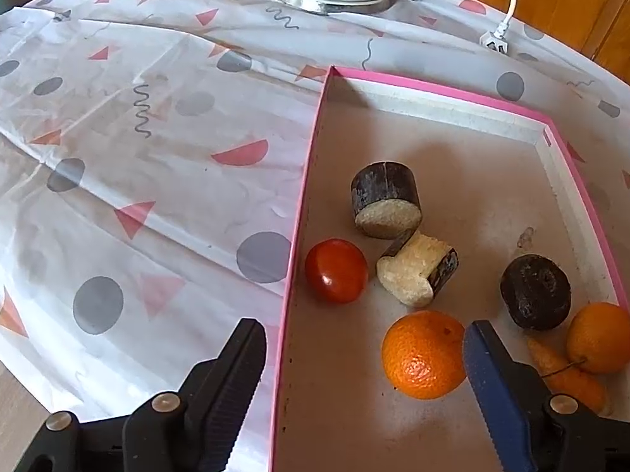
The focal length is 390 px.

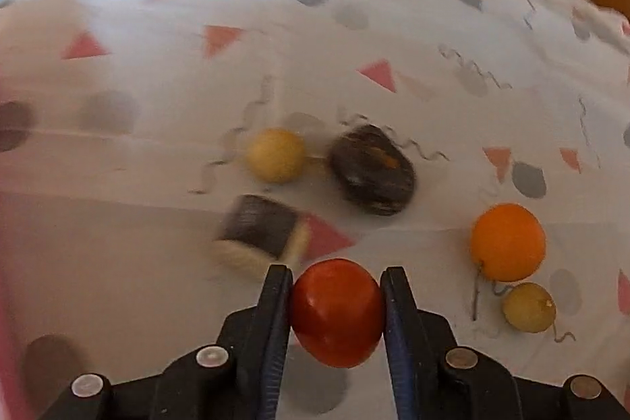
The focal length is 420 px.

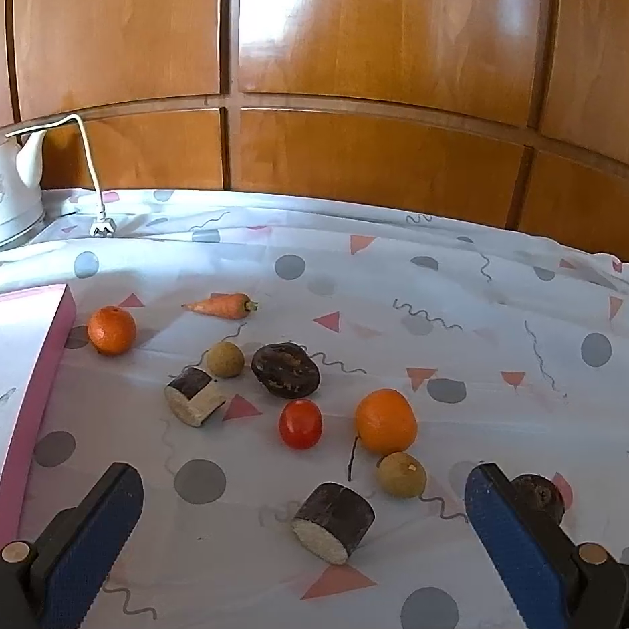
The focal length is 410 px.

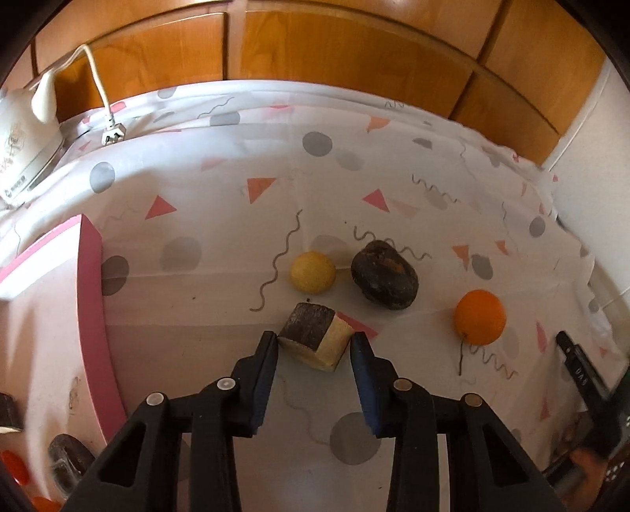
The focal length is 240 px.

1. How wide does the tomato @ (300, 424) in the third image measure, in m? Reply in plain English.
My estimate is 0.027 metres.
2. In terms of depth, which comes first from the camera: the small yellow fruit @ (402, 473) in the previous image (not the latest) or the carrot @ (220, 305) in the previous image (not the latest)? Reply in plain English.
The small yellow fruit is nearer.
